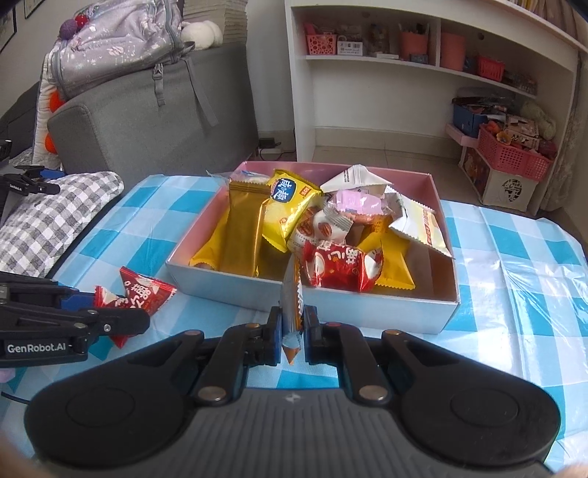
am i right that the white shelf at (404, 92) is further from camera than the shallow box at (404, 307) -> yes
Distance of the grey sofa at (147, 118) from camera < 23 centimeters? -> no
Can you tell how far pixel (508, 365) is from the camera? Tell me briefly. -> 16.6 centimeters.
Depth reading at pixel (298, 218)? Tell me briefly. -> It's 26.2 centimeters away.
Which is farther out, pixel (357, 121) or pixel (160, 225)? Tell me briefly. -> It's pixel (357, 121).
